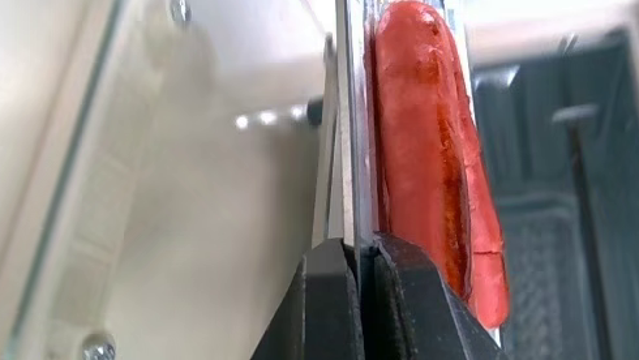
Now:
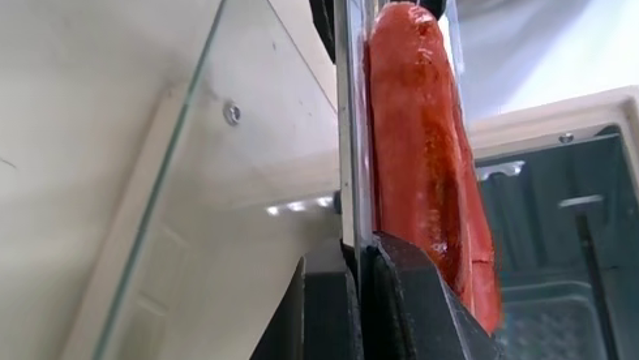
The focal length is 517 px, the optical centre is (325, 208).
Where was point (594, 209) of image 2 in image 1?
[587, 120]
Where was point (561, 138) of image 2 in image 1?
[563, 41]
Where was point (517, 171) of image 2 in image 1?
[510, 79]
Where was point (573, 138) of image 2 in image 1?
[576, 42]
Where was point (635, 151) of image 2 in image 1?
out of view
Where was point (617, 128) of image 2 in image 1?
[626, 32]
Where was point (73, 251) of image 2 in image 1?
out of view
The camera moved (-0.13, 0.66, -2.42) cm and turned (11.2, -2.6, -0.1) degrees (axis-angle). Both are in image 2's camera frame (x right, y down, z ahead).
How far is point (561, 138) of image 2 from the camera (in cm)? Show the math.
Match in image 1: (563, 41)
Lens distortion: small
Without the rotation = (563, 41) rotated by (-11.2, 2.6, 0.1) degrees = (581, 145)
Disparity in x = 581 - 561 = 20 px
Pixels from centre = 581 - 325 = 256 px
Depth = (focal length * move right - pixels from centre * move ahead) / disparity = (517 * (-0.13) - 256 * (-2.42)) / 20 = (-67.21 - (-619.52)) / 20 = 552.31 / 20 = 27.6 cm
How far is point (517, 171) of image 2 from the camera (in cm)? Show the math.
Match in image 1: (510, 79)
Lens distortion: small
Without the rotation = (510, 79) rotated by (-11.2, 2.6, 0.1) degrees = (531, 182)
Disparity in x = 531 - 517 = 14 px
Pixels from centre = 531 - 325 = 206 px
Depth = (focal length * move right - pixels from centre * move ahead) / disparity = (517 * (-0.13) - 206 * (-2.42)) / 14 = (-67.21 - (-498.52)) / 14 = 431.31 / 14 = 30.8 cm
